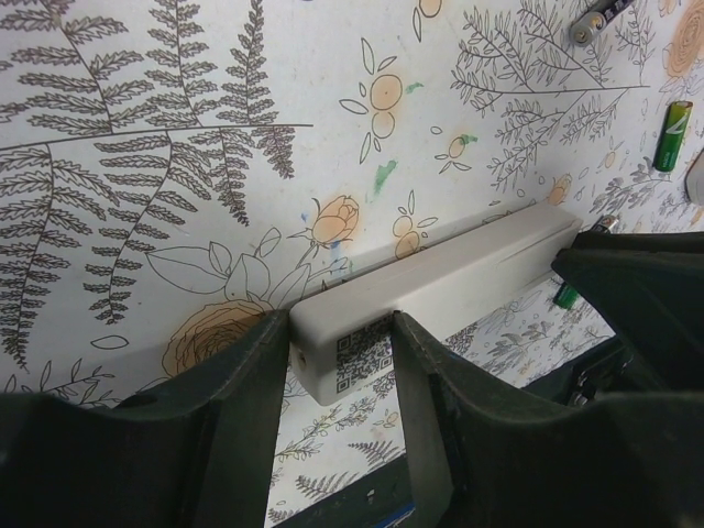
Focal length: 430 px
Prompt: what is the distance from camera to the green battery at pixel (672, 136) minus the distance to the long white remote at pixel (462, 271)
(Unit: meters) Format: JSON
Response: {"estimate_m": 0.096}

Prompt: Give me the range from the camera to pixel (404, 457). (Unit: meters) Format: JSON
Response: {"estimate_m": 0.258}

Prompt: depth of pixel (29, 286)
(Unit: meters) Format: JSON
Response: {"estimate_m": 0.101}

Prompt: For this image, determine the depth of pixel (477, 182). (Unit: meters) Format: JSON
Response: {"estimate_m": 0.181}

